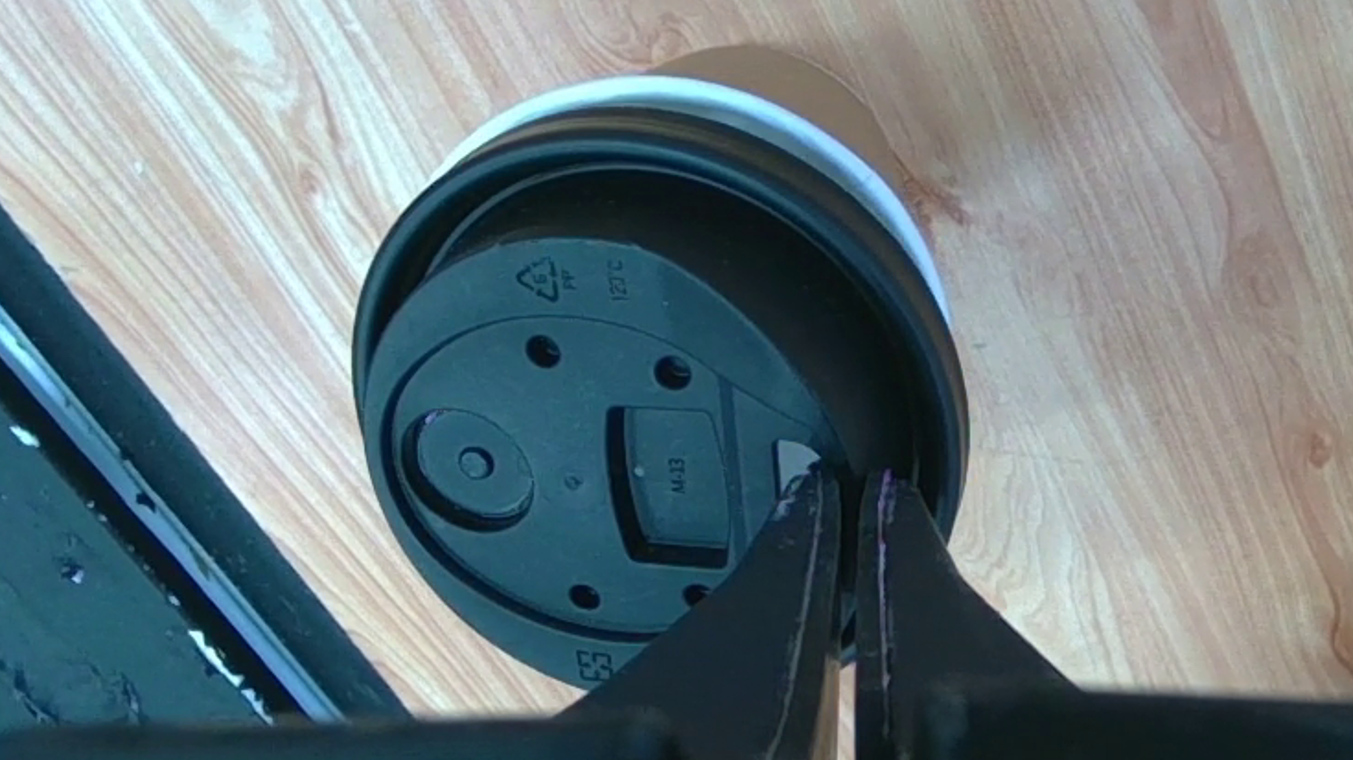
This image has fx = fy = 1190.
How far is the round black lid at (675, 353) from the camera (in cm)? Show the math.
Actual size ~ 7.9 cm
Endpoints: (375, 486), (904, 252)
Size in the image = sqrt((904 - 375)**2 + (486 - 252)**2) = 578 px
Depth = focal length * actual size / size in the image = 1190 * 7.9 / 578 = 16.3 cm
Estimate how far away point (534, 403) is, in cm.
15.2
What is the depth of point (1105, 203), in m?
0.26
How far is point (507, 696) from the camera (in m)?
0.34
